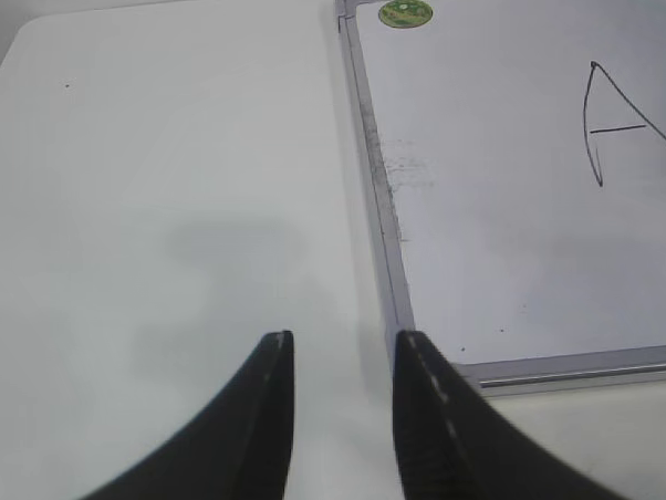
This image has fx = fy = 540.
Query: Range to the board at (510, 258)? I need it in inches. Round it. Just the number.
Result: 14
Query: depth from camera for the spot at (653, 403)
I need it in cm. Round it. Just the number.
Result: 31
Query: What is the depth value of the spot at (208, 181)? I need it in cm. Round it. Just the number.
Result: 43
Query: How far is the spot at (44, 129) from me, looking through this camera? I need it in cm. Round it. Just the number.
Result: 49
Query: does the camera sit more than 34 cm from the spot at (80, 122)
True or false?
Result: True.
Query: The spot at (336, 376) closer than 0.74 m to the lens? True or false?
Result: True.
